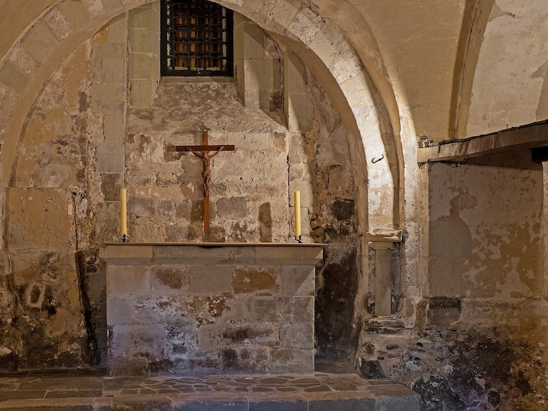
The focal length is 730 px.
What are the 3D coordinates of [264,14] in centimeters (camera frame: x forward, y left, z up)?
(607, 8, 160)

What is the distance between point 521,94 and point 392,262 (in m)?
1.60

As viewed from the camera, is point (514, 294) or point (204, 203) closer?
point (514, 294)

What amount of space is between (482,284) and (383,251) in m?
0.81

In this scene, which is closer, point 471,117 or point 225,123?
point 471,117

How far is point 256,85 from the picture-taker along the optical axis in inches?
267

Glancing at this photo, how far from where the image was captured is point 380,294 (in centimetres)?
589

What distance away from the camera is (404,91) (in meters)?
5.47

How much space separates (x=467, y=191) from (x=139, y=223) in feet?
9.28

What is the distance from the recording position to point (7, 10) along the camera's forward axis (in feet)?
17.0

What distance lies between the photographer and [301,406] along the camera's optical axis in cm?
495

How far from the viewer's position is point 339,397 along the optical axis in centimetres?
504

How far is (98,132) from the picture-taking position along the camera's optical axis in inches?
249

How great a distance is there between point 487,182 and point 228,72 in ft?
9.12

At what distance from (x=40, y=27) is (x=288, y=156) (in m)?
2.45

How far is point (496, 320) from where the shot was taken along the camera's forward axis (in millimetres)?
5466

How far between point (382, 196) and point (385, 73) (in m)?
1.03

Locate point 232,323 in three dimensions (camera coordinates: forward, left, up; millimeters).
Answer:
(5615, 323, -914)

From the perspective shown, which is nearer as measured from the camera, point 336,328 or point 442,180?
point 442,180

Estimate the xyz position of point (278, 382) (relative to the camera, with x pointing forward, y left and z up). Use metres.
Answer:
(5.40, -0.03, -1.31)

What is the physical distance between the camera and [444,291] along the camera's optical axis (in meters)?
5.46
